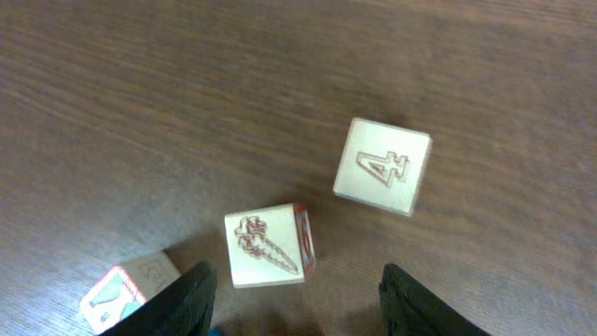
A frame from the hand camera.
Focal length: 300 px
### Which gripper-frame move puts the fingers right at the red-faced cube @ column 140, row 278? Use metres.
0.072 to the left; 0.034 down; 0.033 forward

